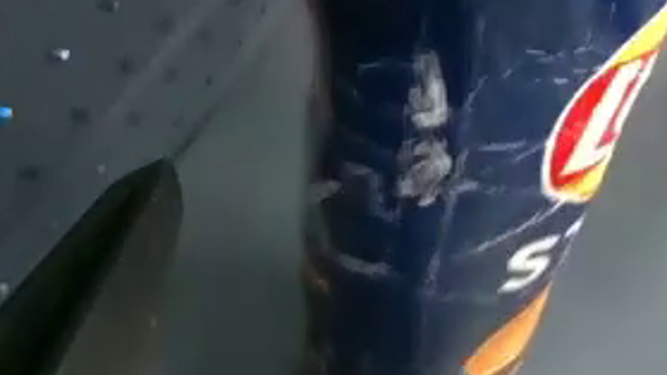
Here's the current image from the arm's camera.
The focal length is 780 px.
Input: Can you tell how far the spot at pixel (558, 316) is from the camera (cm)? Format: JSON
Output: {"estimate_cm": 28.0}
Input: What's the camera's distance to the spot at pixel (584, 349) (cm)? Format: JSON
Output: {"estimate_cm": 27.0}
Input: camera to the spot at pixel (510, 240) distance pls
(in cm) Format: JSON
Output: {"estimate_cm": 13.7}
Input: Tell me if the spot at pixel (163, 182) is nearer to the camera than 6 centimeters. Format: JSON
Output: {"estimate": false}
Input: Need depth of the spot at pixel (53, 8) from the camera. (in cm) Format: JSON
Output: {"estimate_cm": 24.2}
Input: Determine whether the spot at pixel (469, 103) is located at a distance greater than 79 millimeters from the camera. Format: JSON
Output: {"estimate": true}
